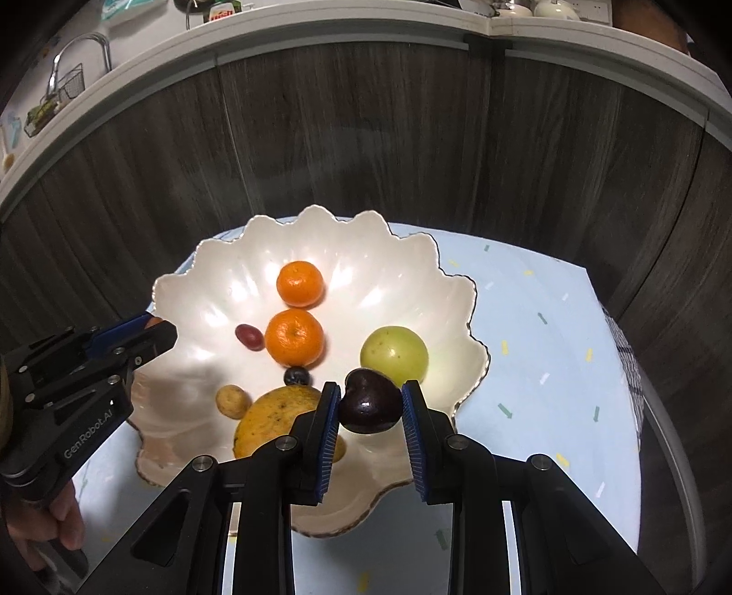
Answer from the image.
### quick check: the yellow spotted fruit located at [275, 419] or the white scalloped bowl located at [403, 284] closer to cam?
the yellow spotted fruit

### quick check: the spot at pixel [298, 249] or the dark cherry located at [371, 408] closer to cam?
the dark cherry located at [371, 408]

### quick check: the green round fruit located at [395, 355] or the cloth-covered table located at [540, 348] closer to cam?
the green round fruit

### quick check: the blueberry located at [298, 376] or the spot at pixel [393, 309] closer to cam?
the blueberry located at [298, 376]

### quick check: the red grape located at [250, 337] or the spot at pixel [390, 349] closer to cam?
the spot at pixel [390, 349]

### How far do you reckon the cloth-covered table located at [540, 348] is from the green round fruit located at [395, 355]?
153 mm

